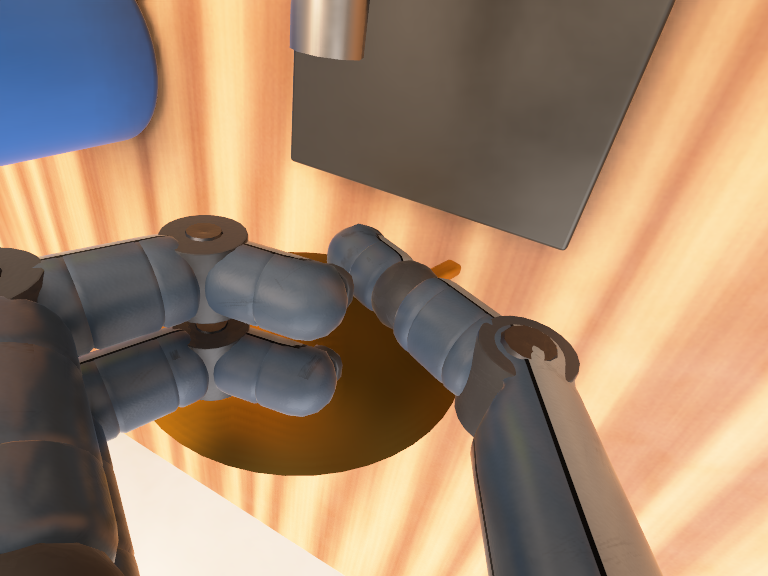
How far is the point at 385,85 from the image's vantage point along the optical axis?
0.559 ft

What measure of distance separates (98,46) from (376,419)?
8.87 inches

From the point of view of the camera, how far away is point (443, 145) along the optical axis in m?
0.171

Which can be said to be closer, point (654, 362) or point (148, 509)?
point (654, 362)

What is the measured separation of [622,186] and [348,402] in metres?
0.135

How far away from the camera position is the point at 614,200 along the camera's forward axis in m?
0.174

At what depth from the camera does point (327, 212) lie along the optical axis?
0.240 m

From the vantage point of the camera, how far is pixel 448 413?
269 mm

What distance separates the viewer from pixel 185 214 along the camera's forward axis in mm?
294

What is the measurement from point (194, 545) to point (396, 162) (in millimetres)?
1195

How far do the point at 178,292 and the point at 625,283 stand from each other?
178mm

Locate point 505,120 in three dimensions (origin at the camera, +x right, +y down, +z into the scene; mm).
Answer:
(44, -60, 157)

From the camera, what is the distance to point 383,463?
322mm

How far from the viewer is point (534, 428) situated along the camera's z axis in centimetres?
6.8

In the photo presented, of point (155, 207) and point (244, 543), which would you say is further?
point (244, 543)

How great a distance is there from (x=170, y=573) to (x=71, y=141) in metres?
1.110

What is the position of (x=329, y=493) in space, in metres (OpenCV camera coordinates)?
(-0.047, 0.176, 0.375)

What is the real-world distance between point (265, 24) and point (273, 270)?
180 millimetres

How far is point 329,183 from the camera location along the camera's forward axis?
23.1 cm

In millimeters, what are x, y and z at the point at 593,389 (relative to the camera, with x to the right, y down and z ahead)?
(104, 50, 217)

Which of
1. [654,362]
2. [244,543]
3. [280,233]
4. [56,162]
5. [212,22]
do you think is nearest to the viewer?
[654,362]

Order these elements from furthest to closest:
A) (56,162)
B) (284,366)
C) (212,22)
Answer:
1. (56,162)
2. (212,22)
3. (284,366)

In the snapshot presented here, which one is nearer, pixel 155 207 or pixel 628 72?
pixel 628 72
